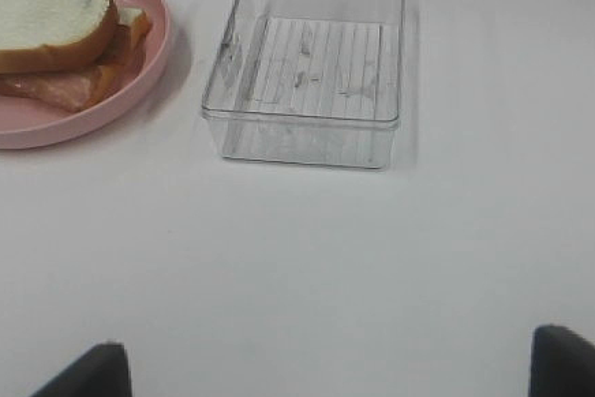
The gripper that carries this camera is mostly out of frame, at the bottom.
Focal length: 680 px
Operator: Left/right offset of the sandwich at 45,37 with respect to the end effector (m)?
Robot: left by 0.186
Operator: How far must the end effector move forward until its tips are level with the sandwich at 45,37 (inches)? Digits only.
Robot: 15.7
